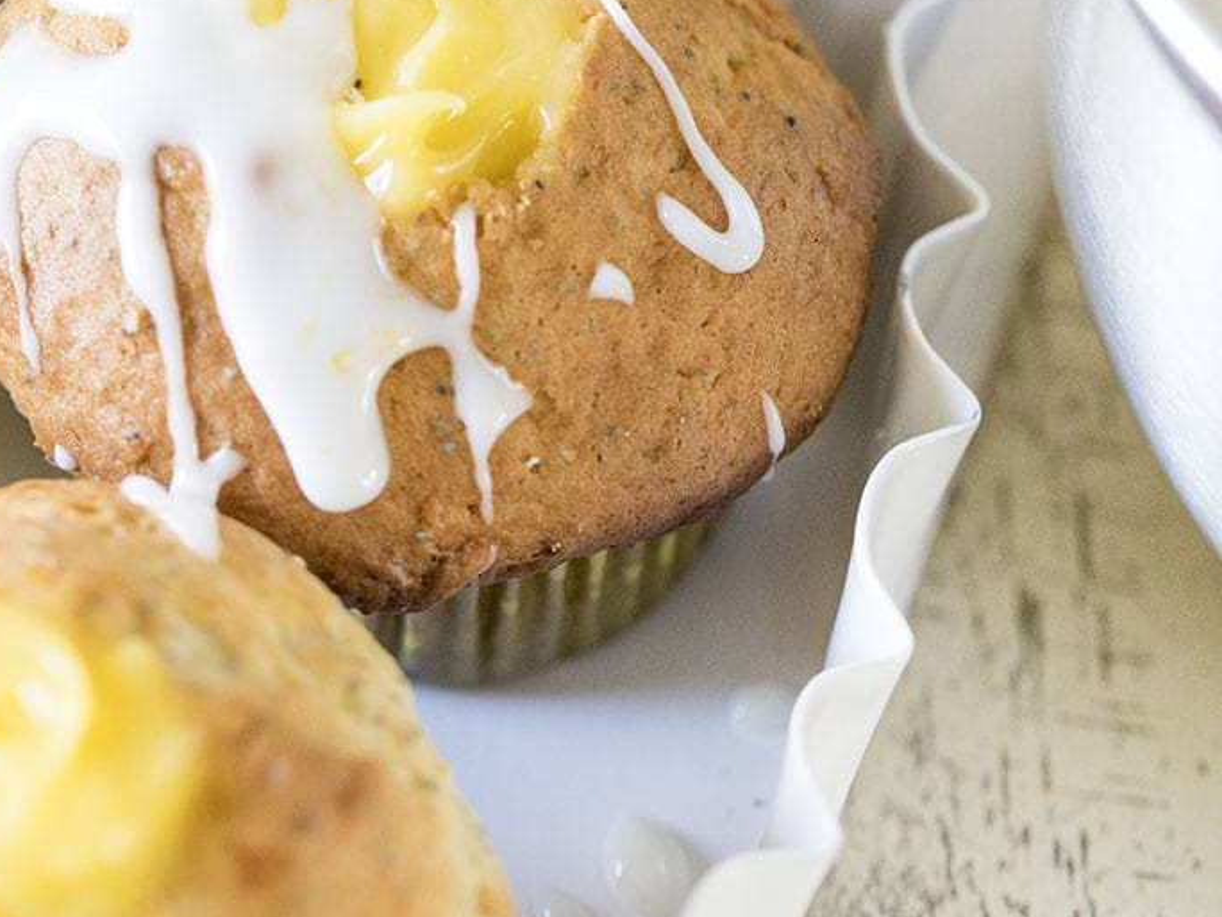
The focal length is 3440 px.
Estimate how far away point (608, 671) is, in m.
0.338
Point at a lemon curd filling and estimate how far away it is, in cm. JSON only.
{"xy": [420, 29], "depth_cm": 31.0}
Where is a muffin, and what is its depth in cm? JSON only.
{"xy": [404, 206], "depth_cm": 30.6}
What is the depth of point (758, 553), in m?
0.348
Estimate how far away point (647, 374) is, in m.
0.316
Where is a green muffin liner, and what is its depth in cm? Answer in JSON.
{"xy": [540, 614], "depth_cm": 33.1}
